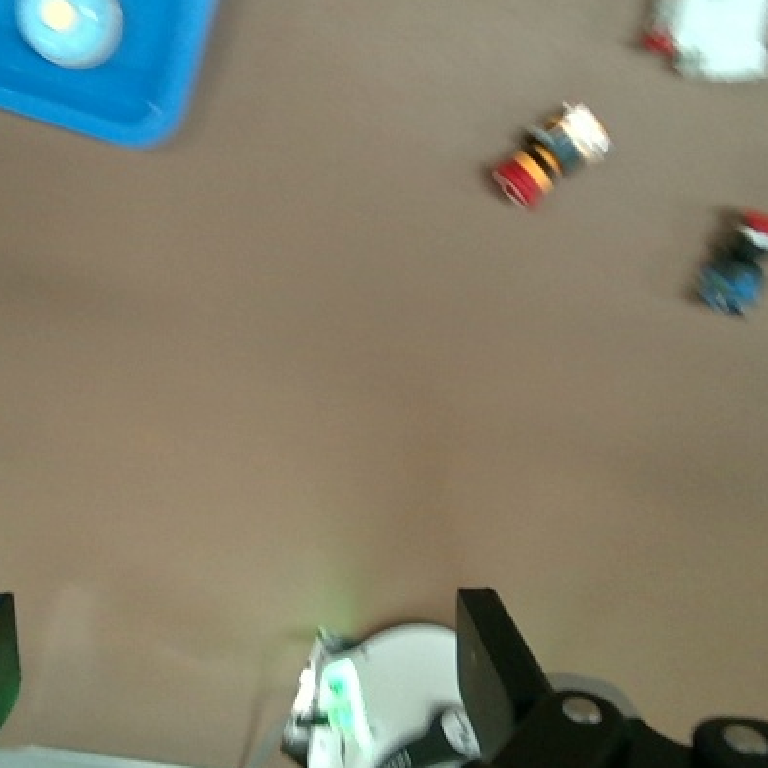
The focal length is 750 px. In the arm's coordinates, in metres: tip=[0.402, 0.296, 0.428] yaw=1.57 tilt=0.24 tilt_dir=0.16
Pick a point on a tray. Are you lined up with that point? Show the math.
Tray: pixel (184, 85)
Where the gripper would land: (242, 215)
Offset right in the picture ≈ -0.036 m
Offset up in the picture ≈ 0.097 m
Picture right, in the arm's axes = (cos(yaw), sin(yaw)) = (cos(1.57), sin(1.57)) = (0.001, 1.000)
Picture up, in the arm's axes = (-sin(yaw), cos(yaw)) = (-1.000, 0.001)
Move = offset right × picture right + offset up × picture up = -0.036 × (0.001, 1.000) + 0.097 × (-1.000, 0.001) = (-0.097, -0.036) m
New position = tip + move = (0.402, 0.296) + (-0.097, -0.036) = (0.305, 0.260) m
Length of the move = √((-0.097)² + (-0.036)²) = 0.103 m
Lined up (within 0.02 m)? 0.103 ≥ 0.02, so no
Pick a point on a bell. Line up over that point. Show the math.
Bell: pixel (68, 16)
Where the gripper would land: (242, 215)
Offset right in the picture ≈ -0.105 m
Offset up in the picture ≈ 0.141 m
Picture right, in the arm's axes = (cos(yaw), sin(yaw)) = (cos(1.57), sin(1.57)) = (0.001, 1.000)
Picture up, in the arm's axes = (-sin(yaw), cos(yaw)) = (-1.000, 0.001)
Move = offset right × picture right + offset up × picture up = -0.105 × (0.001, 1.000) + 0.141 × (-1.000, 0.001) = (-0.141, -0.105) m
New position = tip + move = (0.402, 0.296) + (-0.141, -0.105) = (0.261, 0.191) m
Length of the move = √((-0.141)² + (-0.105)²) = 0.176 m
Lined up before the move (within 0.02 m)? 0.176 ≥ 0.02, so no
